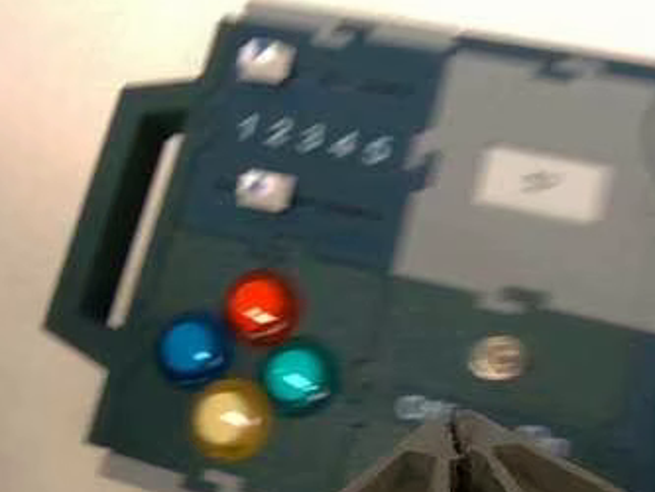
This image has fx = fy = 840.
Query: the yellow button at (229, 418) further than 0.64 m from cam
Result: No.
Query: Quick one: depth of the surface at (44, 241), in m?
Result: Approx. 0.493 m.
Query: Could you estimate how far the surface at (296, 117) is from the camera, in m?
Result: Approx. 0.373 m.
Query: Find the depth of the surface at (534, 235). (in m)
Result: Approx. 0.332 m.
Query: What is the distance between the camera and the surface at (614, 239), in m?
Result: Approx. 0.323 m.
